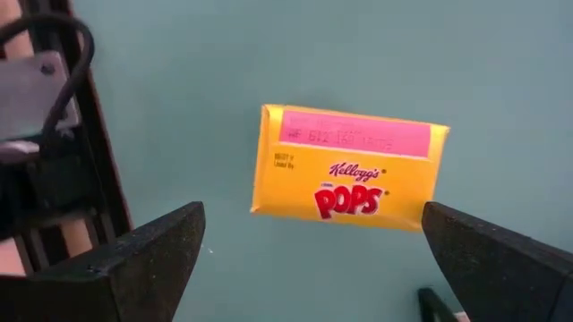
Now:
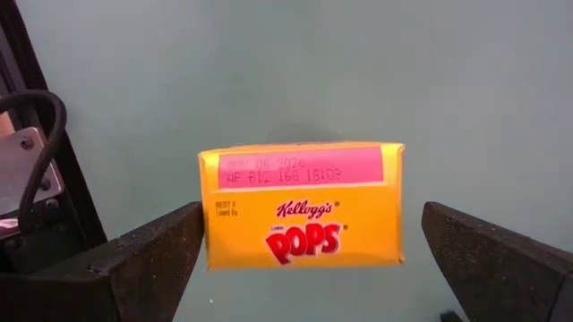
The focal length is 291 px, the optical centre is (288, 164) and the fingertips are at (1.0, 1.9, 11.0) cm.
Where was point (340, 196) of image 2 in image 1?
[387, 165]
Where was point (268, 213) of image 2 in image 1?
[321, 170]
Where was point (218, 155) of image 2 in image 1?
[283, 110]
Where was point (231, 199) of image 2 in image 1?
[290, 152]
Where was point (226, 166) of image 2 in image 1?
[289, 122]
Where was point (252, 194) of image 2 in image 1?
[310, 151]
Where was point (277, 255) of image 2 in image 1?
[321, 209]
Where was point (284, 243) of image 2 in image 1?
[330, 199]
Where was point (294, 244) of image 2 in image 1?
[338, 201]
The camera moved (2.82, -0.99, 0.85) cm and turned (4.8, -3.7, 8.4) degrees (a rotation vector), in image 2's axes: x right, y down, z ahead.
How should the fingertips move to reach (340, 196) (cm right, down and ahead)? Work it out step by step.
In image 1: (387, 165)
Lens distortion: small
Corrected for the turn = (387, 165) rotated by (-4.8, 3.7, -8.4) degrees = (409, 173)
Shift in x = 409 - 340 = 69 px
Pixels from centre = 409 - 288 = 121 px
Depth = (focal length * move right - pixels from centre * move ahead) / shift = (291 * 2.82 - 121 * 0.85) / 69 = (820.62 - 102.85) / 69 = 717.77 / 69 = 10.4 cm
Right of the camera = (x - centre x) * depth / focal length = (340 - 288) * 10.4 / 291 = 1.9 cm
Down from the camera = (y - centre y) * depth / focal length = (196 - 164) * 10.4 / 291 = 1.1 cm
From the fingertips = (right, down, depth) - fingertips = (1.9, 1.1, 10.4) - (1.0, 1.9, 11.0) = (0.9, -0.8, -0.6) cm
Between the fingers? yes
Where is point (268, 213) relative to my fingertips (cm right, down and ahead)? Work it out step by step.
In image 1: (321, 170)
Lens distortion: small
Corrected for the turn = (321, 170) rotated by (-4.8, 3.7, -8.4) degrees = (343, 188)
Shift in x = 343 - 268 = 75 px
Pixels from centre = 343 - 288 = 55 px
Depth = (focal length * move right - pixels from centre * move ahead) / shift = (291 * 2.82 - 55 * 0.85) / 75 = (820.62 - 46.75) / 75 = 773.87 / 75 = 10.3 cm
Right of the camera = (x - centre x) * depth / focal length = (268 - 288) * 10.3 / 291 = -0.7 cm
Down from the camera = (y - centre y) * depth / focal length = (213 - 164) * 10.3 / 291 = 1.7 cm
From the fingertips = (right, down, depth) - fingertips = (-0.7, 1.7, 10.3) - (1.0, 1.9, 11.0) = (-1.7, -0.2, -0.7) cm
Between the fingers? yes
